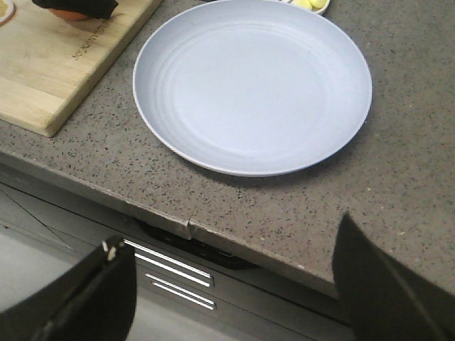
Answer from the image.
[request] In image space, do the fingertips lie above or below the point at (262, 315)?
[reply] above
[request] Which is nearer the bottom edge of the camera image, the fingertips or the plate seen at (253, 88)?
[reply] the fingertips
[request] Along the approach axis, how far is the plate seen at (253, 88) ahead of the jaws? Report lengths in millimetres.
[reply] 268
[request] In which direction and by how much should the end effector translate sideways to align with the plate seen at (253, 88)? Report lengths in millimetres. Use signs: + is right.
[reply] 24
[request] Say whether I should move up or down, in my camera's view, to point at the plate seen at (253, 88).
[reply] up
